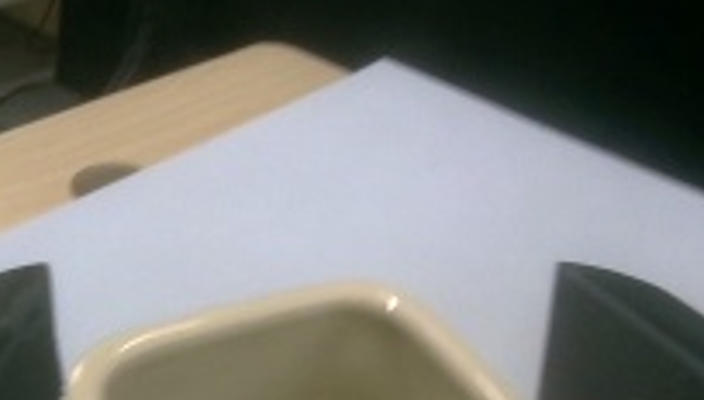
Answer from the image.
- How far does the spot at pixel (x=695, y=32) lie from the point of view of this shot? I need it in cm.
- About 68.7 cm
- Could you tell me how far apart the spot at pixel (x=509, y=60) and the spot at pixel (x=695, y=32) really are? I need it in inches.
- About 7.1 in
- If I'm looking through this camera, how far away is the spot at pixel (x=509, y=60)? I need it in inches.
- About 32.2 in
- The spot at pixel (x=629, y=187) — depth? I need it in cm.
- About 48.3 cm
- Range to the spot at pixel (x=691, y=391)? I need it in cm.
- About 7.8 cm
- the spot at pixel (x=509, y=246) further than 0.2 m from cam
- Yep
